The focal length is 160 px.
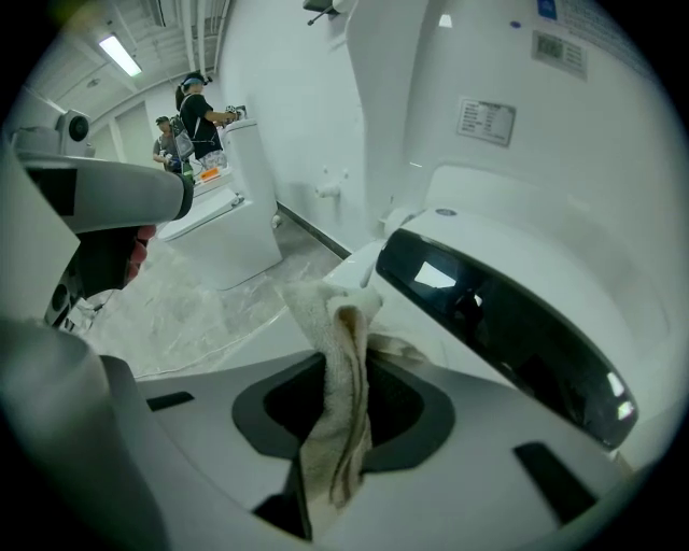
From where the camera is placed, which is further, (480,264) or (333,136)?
(333,136)

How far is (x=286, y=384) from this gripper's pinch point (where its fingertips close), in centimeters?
4.8

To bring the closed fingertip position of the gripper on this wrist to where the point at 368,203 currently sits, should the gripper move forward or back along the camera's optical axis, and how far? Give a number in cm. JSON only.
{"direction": "forward", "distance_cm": 5.1}

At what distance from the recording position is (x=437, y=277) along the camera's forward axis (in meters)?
0.102

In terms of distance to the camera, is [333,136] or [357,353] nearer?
[357,353]

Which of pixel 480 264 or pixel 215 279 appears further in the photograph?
pixel 215 279

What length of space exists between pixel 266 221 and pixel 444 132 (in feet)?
2.573

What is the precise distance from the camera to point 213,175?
90.3 centimetres

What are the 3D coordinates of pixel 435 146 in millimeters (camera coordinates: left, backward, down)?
(-82, -117, -116)

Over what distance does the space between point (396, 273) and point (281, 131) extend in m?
1.129

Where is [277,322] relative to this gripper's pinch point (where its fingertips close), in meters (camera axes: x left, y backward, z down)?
(0.057, -0.033, -0.007)

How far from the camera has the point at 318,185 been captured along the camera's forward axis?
0.746 meters

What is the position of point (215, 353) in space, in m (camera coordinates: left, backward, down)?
(0.548, -0.533, 0.341)

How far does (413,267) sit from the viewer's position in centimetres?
11.3

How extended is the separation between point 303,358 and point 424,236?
120 millimetres

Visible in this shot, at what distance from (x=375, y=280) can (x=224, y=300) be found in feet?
2.971

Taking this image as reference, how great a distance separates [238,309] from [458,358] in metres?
0.862

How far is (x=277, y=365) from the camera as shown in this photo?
7.6 cm

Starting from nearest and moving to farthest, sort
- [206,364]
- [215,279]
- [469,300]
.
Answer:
[469,300], [206,364], [215,279]

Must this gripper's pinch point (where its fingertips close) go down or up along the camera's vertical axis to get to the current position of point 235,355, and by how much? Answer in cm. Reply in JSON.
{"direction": "down", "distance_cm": 2.2}

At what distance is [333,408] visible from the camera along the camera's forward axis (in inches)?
3.33

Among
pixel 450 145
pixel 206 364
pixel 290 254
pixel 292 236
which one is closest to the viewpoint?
pixel 450 145

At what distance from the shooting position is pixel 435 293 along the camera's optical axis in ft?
0.329

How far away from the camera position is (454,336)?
0.287 feet

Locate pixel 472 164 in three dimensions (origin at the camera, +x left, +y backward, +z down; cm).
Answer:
(-10.8, -10.4, -9.3)

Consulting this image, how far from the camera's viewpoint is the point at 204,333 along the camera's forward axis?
596 millimetres
